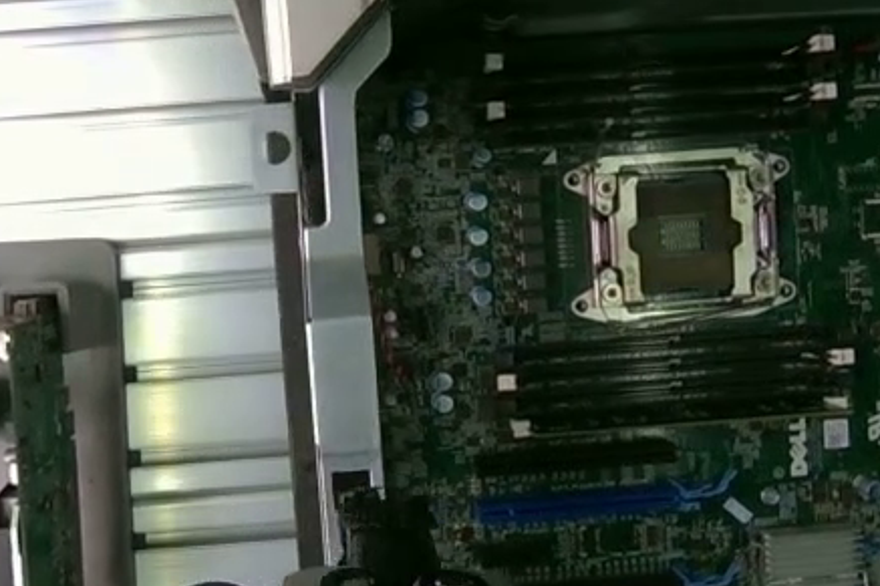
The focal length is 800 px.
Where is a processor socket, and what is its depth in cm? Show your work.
Pixel: (681, 220)
Edge pixels: (590, 239), (775, 229)
Span in the image = √((775 - 590)² + (239 - 229)²) = 185 px
True span ≈ 8.3 cm
Depth = focal length · true span / span in the image = 800 · 8.3 / 185 = 35.9 cm
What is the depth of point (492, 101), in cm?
34.6
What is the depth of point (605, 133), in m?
0.350
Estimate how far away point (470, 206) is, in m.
0.345
